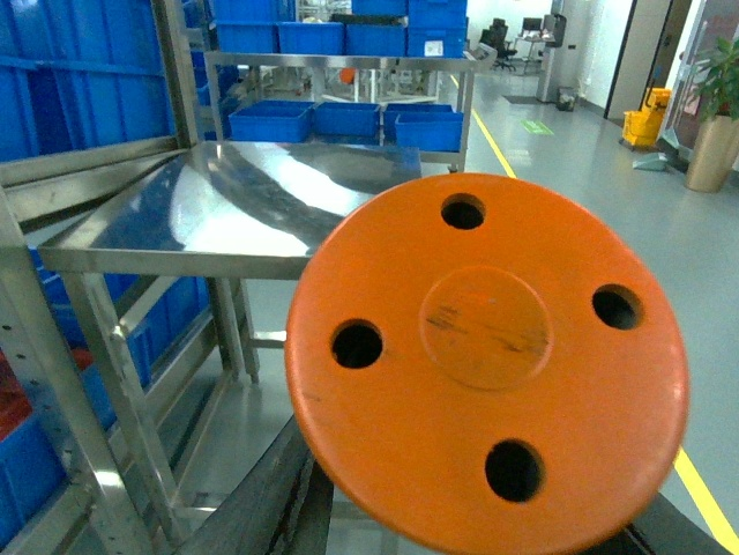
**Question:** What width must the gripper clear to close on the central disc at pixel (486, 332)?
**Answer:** 2.2 cm.

